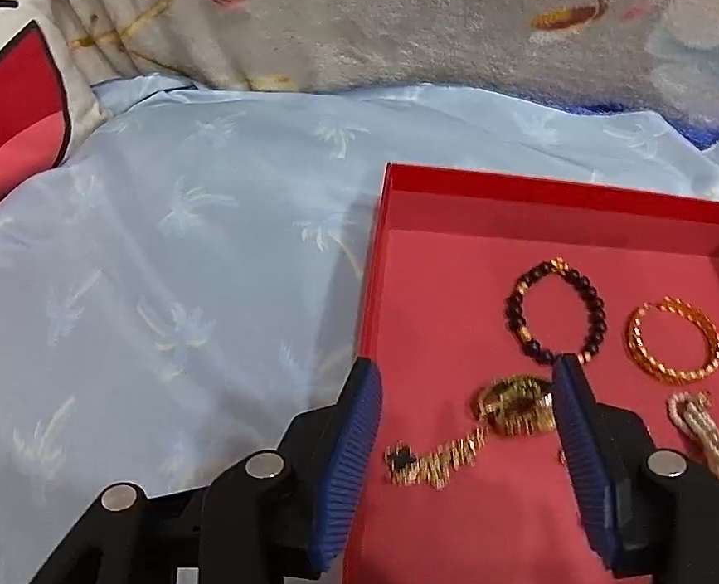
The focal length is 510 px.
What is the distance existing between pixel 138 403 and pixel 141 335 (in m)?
0.038

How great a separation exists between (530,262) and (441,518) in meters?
0.157

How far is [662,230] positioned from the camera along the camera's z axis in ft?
0.904

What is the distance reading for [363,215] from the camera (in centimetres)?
30.5

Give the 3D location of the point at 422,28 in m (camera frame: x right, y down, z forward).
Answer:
(0.041, -0.193, 0.338)

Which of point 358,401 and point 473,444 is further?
point 473,444

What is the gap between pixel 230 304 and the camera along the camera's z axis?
0.860 ft

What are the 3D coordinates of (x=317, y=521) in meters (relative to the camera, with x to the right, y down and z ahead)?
(-0.008, 0.036, 0.075)

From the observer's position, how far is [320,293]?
27.1 cm

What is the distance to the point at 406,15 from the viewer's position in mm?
330

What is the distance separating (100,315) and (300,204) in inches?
5.42

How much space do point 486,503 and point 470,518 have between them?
10 mm

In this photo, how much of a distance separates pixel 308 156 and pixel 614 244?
209mm

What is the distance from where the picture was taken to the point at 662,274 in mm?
277

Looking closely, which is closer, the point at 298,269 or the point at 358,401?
the point at 358,401

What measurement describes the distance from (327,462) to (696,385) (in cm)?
23.6

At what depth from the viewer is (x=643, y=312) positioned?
0.831 ft

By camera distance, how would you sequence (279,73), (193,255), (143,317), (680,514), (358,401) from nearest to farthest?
(680,514)
(358,401)
(143,317)
(193,255)
(279,73)

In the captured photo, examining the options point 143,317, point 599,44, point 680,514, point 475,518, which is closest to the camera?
point 680,514

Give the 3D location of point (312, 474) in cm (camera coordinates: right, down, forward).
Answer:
(-0.9, 3.1, 8.4)

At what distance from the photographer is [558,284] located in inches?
10.84

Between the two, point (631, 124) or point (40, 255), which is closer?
point (40, 255)

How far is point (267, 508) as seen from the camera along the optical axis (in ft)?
0.253
